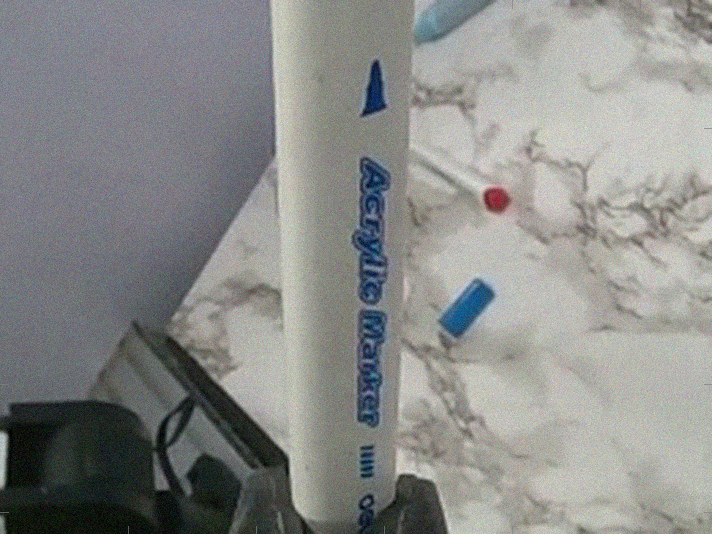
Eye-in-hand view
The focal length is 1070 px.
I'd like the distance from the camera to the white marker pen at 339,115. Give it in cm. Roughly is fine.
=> 10 centimeters
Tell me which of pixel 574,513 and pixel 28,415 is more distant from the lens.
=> pixel 28,415
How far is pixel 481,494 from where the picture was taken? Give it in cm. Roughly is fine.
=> 48 centimeters
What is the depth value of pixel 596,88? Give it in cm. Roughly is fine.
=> 56 centimeters
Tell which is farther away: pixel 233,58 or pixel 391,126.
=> pixel 233,58
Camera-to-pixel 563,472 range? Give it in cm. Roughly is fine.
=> 45 centimeters
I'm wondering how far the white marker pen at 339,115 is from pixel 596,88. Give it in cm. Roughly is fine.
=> 48 centimeters
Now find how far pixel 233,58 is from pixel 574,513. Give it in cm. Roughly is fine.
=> 47 centimeters
